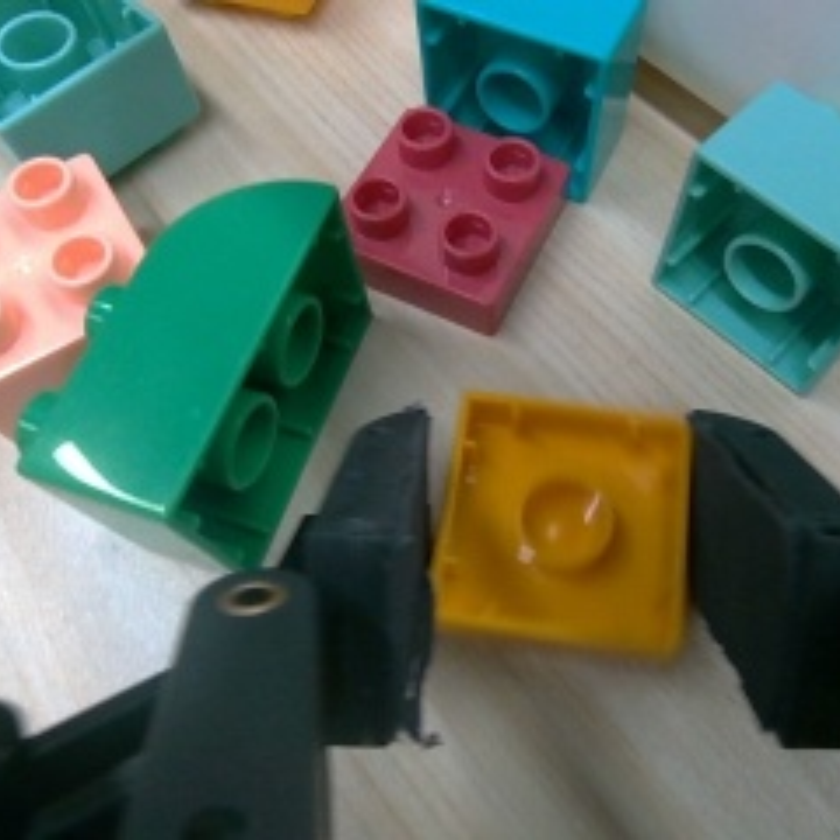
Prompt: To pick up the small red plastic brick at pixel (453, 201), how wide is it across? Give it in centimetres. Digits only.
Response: 3

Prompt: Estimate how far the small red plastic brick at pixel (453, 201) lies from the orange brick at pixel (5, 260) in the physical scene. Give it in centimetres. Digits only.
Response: 7

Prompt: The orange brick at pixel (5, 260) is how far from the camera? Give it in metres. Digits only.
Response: 0.11

